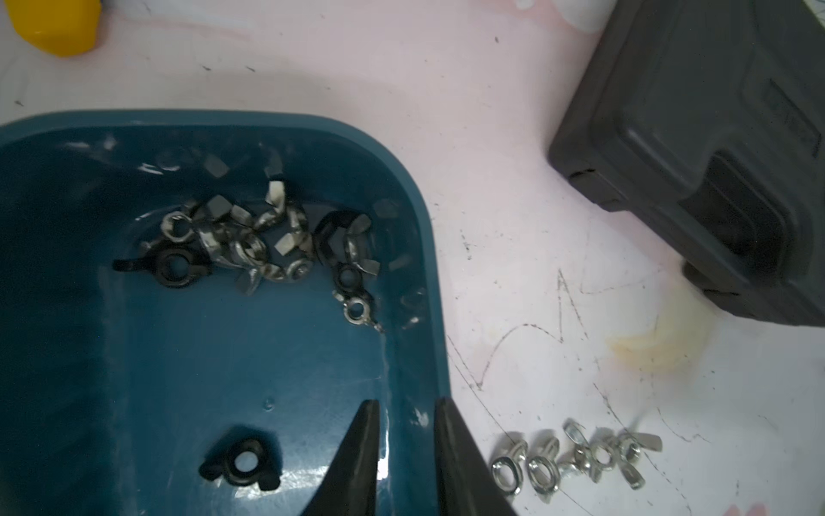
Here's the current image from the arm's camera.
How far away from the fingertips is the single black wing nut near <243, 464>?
~4.5 in.

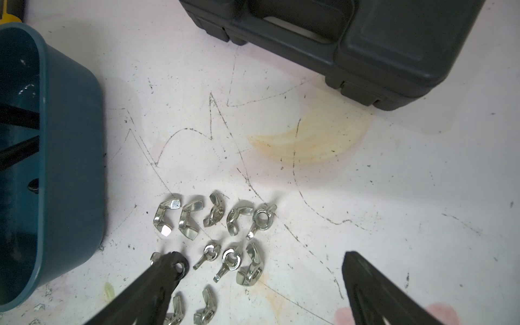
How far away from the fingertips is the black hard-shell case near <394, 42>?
~5.9 in.

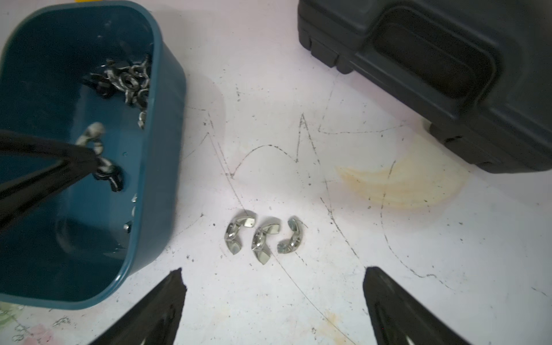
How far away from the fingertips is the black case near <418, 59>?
~8.4 in.

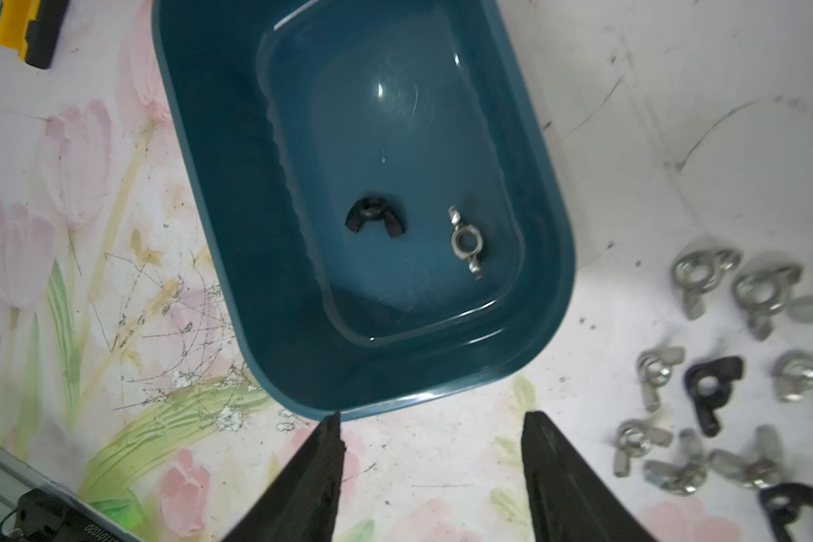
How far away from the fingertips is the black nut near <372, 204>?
~5.5 in.

